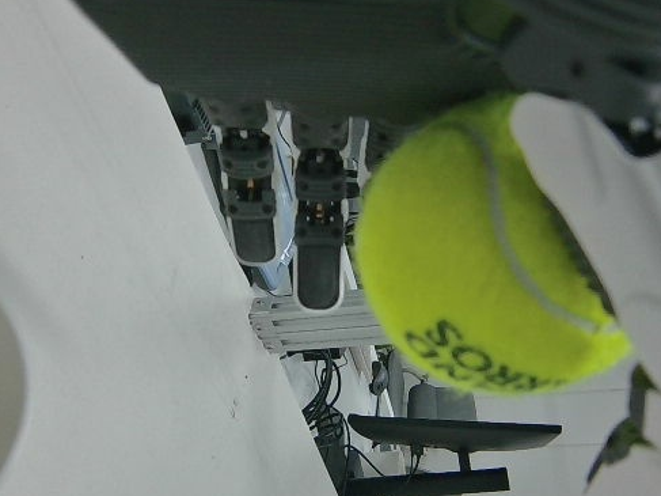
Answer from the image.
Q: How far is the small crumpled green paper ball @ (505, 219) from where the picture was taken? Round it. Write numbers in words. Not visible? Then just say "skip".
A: skip
Q: Please report the distance between the lens and point (649, 117). Round it. Write numbers in words.
A: nine centimetres
Q: whether point (626, 220) is farther from the viewer than the ball @ (483, 256)
True or false? Not visible? Then just say "skip".
A: false
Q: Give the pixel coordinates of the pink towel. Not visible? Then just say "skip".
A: skip
